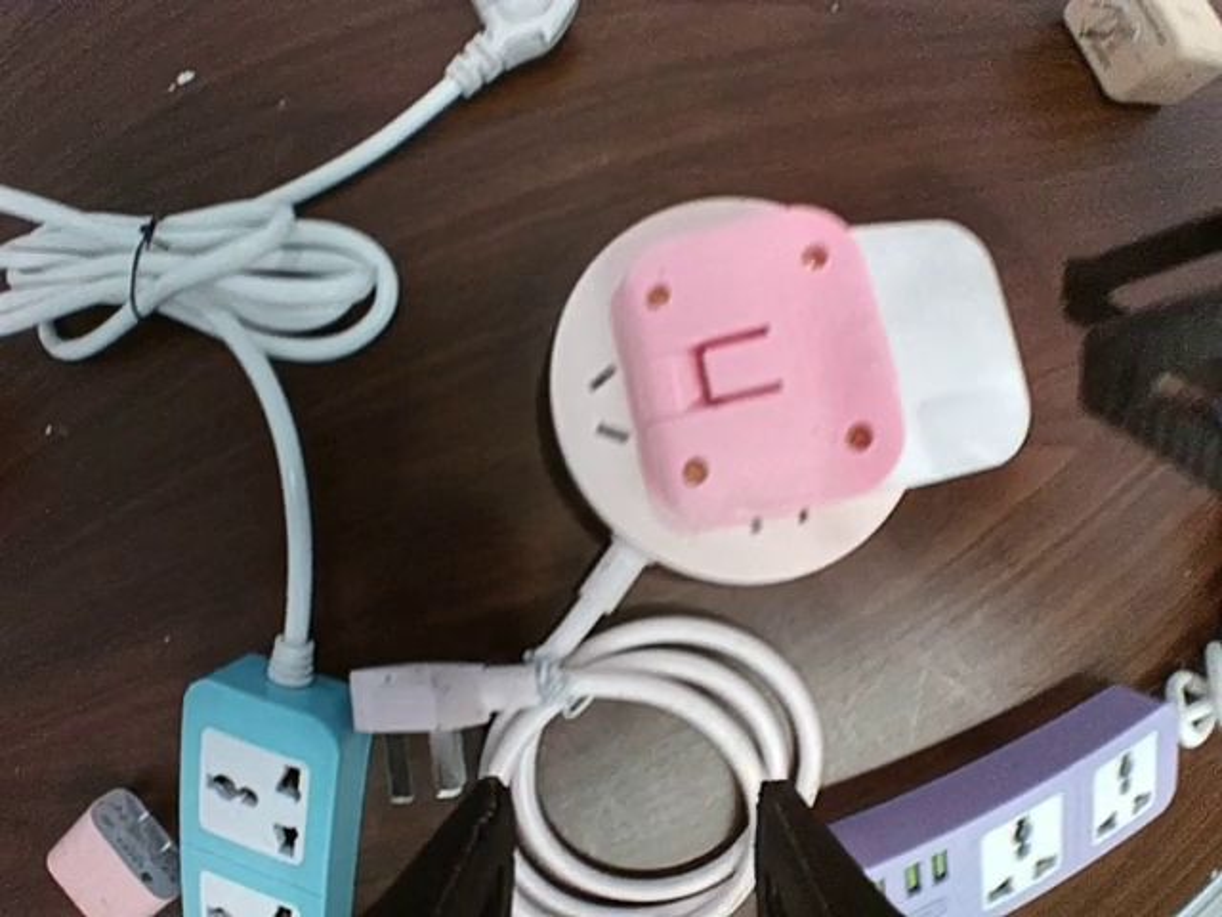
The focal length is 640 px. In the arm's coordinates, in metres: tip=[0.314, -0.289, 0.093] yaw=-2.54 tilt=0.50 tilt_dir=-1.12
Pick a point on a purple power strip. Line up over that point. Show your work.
Purple power strip: pixel (990, 835)
Where the gripper would land: (612, 699)
Gap right in the picture: about 0.117 m
Gap up in the picture: about -0.054 m
Picture right, in the arm's axes = (cos(yaw), sin(yaw)) = (cos(-2.54), sin(-2.54)) = (-0.824, -0.566)
Picture up, in the arm's axes = (-sin(yaw), cos(yaw)) = (0.566, -0.824)
Move = gap right * picture right + gap up * picture up = 0.117 * (-0.824, -0.566) + (-0.054) * (0.566, -0.824) = (-0.127, -0.022) m
New position = tip + move = (0.314, -0.289) + (-0.127, -0.022) = (0.187, -0.311) m
Distance to move = sqrt((-0.127)^2 + (-0.022)^2) = 0.129 m
Lined up before moving (within 0.02 m)? 0.129 >= 0.02, so no
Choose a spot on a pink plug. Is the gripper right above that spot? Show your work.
Pink plug: pixel (142, 854)
Where the gripper would land: (612, 699)
Gap right in the picture: about -0.158 m
Gap up in the picture: about -0.070 m
Picture right, in the arm's axes = (cos(yaw), sin(yaw)) = (cos(-2.54), sin(-2.54)) = (-0.824, -0.566)
Picture up, in the arm's axes = (-sin(yaw), cos(yaw)) = (0.566, -0.824)
Move = gap right * picture right + gap up * picture up = -0.158 * (-0.824, -0.566) + (-0.070) * (0.566, -0.824) = (0.091, 0.147) m
New position = tip + move = (0.314, -0.289) + (0.091, 0.147) = (0.405, -0.142) m
Distance to move = sqrt(0.091^2 + 0.147^2) = 0.173 m
Lined up (within 0.02 m)? 0.173 >= 0.02, so no
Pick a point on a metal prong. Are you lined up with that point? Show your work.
Metal prong: pixel (443, 744)
Where the gripper would land: (612, 699)
Gap right in the picture: about -0.043 m
Gap up in the picture: about -0.011 m
Picture right, in the arm's axes = (cos(yaw), sin(yaw)) = (cos(-2.54), sin(-2.54)) = (-0.824, -0.566)
Picture up, in the arm's axes = (-sin(yaw), cos(yaw)) = (0.566, -0.824)
Move = gap right * picture right + gap up * picture up = -0.043 * (-0.824, -0.566) + (-0.011) * (0.566, -0.824) = (0.029, 0.033) m
New position = tip + move = (0.314, -0.289) + (0.029, 0.033) = (0.343, -0.256) m
Distance to move = sqrt(0.029^2 + 0.033^2) = 0.044 m
Lined up (within 0.02 m)? 0.044 >= 0.02, so no
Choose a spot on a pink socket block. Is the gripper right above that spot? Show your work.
Pink socket block: pixel (753, 344)
Where the gripper would land: (612, 699)
Gap right in the picture: about 0.028 m
Gap up in the picture: about 0.084 m
Picture right, in the arm's axes = (cos(yaw), sin(yaw)) = (cos(-2.54), sin(-2.54)) = (-0.824, -0.566)
Picture up, in the arm's axes = (-sin(yaw), cos(yaw)) = (0.566, -0.824)
Move = gap right * picture right + gap up * picture up = 0.028 * (-0.824, -0.566) + 0.084 * (0.566, -0.824) = (0.024, -0.085) m
New position = tip + move = (0.314, -0.289) + (0.024, -0.085) = (0.338, -0.374) m
Distance to move = sqrt(0.024^2 + (-0.085)^2) = 0.088 m
Lined up (within 0.02 m)? 0.088 >= 0.02, so no
